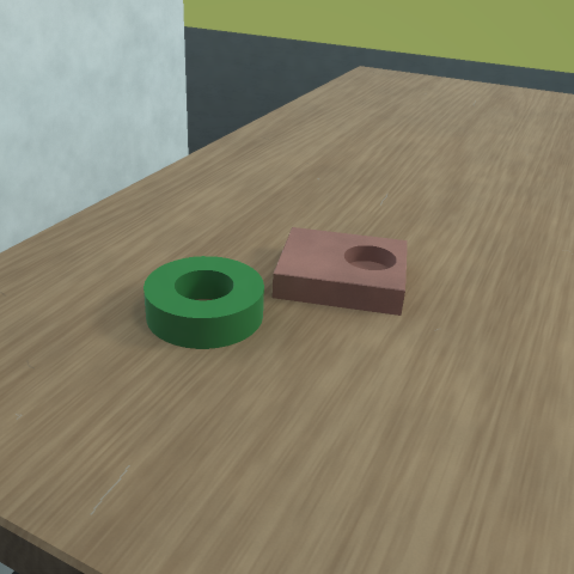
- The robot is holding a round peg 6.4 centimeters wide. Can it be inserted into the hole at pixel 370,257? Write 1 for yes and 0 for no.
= 0
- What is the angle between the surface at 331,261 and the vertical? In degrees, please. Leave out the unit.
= 90
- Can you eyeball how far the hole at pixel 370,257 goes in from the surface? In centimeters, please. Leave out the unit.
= 1.1
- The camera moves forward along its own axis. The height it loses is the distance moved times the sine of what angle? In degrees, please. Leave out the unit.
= 31
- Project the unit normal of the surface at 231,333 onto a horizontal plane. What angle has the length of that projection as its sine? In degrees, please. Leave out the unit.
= 90
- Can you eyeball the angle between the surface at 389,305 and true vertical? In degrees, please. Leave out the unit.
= 0
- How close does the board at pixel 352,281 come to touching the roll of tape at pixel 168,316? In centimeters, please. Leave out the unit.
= 0.9
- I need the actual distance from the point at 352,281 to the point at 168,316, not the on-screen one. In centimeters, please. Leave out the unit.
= 10.5
